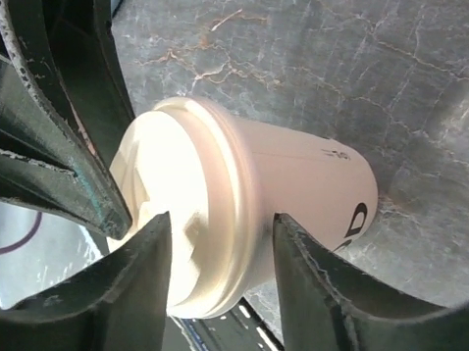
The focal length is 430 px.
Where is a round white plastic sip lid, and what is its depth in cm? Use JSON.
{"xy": [183, 168], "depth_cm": 15.1}
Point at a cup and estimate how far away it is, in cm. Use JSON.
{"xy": [224, 170], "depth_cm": 14.6}
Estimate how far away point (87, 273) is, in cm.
9.2
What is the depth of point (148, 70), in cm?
39.3
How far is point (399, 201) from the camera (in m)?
0.219
